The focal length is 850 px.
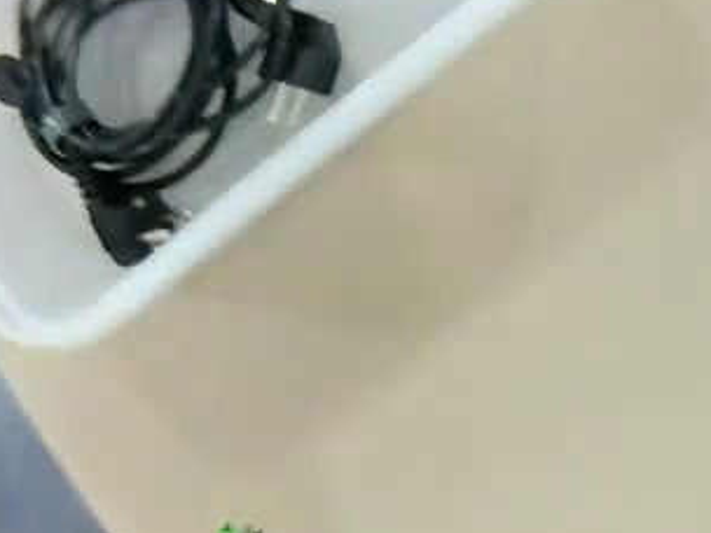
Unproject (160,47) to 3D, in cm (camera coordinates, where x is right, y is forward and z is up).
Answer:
(-10.3, 42.5, 11.3)

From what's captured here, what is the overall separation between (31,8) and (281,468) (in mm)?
280

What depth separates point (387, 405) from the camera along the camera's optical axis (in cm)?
42.6

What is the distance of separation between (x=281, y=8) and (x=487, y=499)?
0.262 m

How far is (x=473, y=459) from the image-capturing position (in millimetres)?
421

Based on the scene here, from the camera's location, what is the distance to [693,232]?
40.3 cm

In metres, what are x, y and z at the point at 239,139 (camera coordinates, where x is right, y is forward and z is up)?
(-0.059, 0.419, 0.063)

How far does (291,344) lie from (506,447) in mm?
122

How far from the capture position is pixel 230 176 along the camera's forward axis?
0.423m

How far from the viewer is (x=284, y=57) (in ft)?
1.234

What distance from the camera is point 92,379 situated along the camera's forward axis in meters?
0.448

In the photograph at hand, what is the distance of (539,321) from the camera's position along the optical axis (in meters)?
0.415

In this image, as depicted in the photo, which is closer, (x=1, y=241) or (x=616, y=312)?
(x=1, y=241)

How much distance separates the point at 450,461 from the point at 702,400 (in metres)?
0.135

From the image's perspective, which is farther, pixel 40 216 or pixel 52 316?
pixel 40 216

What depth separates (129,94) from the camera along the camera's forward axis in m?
0.428

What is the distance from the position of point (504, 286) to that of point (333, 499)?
142mm

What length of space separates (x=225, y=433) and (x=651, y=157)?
0.858 ft

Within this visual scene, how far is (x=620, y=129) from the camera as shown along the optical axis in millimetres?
407

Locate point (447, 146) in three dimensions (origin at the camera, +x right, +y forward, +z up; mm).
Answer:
(45, 419, 60)
